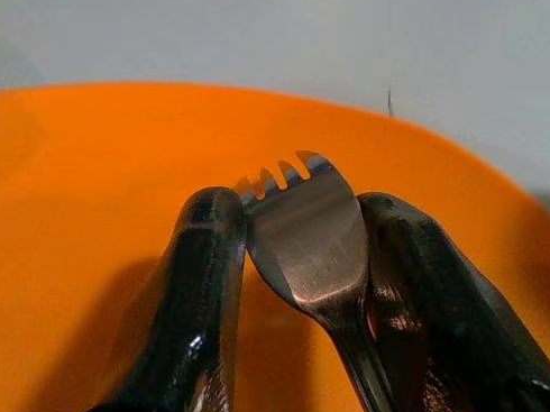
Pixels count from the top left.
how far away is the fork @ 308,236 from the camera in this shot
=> Roughly 99 millimetres.
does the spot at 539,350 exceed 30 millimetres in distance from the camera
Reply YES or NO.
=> YES.
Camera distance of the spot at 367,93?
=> Roughly 169 millimetres.
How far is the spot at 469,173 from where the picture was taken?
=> Roughly 143 millimetres.
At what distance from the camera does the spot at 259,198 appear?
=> Roughly 107 millimetres.
